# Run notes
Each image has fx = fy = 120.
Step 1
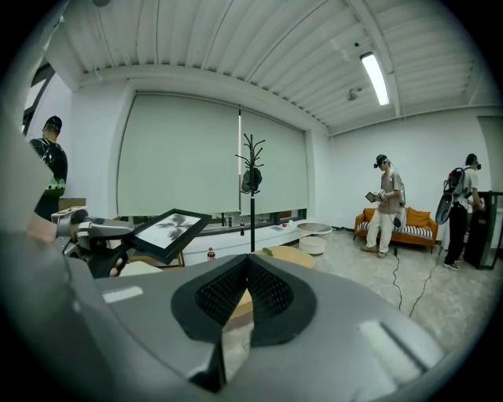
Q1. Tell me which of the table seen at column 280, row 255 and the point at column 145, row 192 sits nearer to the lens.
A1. the table seen at column 280, row 255

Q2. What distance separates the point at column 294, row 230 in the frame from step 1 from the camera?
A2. around 2.16 metres

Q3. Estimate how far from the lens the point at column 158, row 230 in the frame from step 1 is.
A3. around 0.18 metres

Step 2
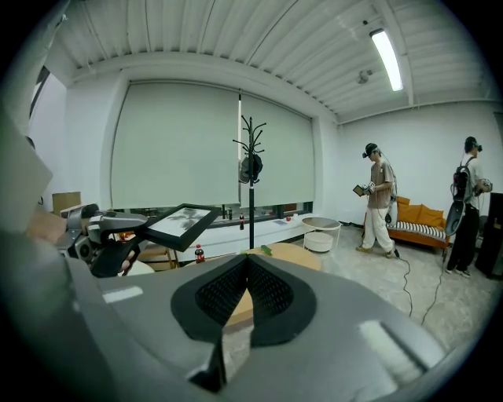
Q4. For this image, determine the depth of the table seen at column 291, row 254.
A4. around 0.87 metres

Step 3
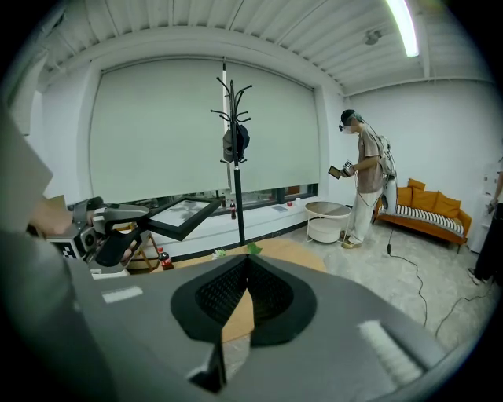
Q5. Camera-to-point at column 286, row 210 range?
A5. around 1.65 metres

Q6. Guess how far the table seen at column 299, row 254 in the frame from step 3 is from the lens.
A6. around 0.65 metres

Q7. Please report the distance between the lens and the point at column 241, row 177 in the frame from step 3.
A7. around 1.48 metres

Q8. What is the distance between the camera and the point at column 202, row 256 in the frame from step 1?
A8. around 1.38 metres

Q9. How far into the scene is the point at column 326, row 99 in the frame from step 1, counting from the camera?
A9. around 1.73 metres

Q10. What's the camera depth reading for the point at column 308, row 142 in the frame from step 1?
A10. around 2.55 metres

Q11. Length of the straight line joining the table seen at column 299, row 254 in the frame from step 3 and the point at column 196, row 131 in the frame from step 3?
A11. around 1.51 metres

